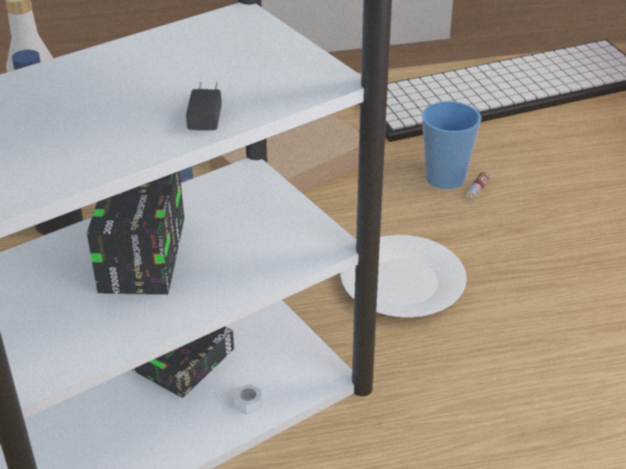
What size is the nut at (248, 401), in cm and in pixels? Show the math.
True size ≈ 3.0 cm
Edge pixels: (248, 384), (248, 413)
Size in the image = 413 - 384 = 29 px
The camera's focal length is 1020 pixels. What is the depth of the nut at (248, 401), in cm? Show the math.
Depth = focal length * true size / size in the image = 1020 * 3.0 / 29 = 105.5 cm
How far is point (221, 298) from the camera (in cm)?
87.7
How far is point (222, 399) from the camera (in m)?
1.017
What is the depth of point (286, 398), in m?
1.017
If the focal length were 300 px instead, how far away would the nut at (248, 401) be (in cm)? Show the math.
Depth = focal length * true size / size in the image = 300 * 3.0 / 29 = 31.0 cm
